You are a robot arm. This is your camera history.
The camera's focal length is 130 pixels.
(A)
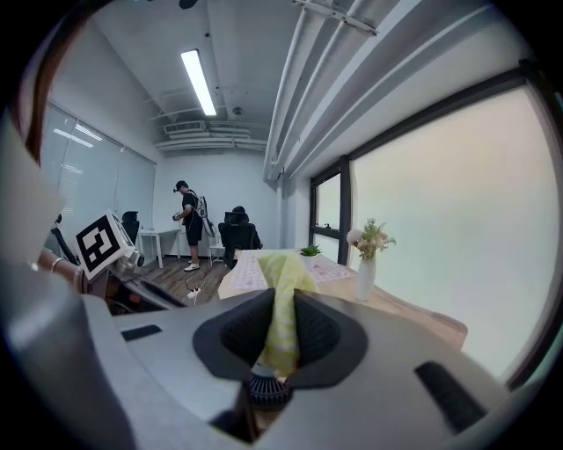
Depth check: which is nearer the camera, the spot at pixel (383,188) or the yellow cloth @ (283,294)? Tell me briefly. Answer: The yellow cloth @ (283,294) is in front.
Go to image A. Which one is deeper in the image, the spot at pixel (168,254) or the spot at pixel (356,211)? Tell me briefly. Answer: The spot at pixel (168,254) is more distant.
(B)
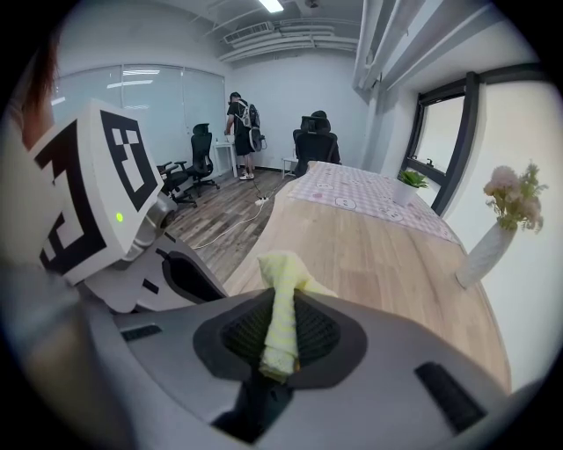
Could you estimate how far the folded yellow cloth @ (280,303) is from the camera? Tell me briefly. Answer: 0.10 m, roughly.
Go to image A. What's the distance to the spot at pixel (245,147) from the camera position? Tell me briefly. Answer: It's 2.77 m away.
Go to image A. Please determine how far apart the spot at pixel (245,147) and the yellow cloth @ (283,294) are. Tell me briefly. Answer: Just about 3.38 m.
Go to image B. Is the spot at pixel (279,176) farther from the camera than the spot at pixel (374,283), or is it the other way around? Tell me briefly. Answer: The spot at pixel (279,176) is the more distant one.
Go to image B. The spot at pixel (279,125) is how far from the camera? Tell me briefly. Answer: 2.55 m.
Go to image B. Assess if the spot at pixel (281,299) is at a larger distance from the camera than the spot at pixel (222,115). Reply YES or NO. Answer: NO
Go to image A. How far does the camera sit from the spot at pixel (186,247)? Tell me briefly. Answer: Close to 2.89 m.
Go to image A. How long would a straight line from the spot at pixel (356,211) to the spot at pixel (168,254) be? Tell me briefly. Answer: About 4.14 m.
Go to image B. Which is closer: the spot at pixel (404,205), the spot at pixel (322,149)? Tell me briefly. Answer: The spot at pixel (404,205), by the look of it.
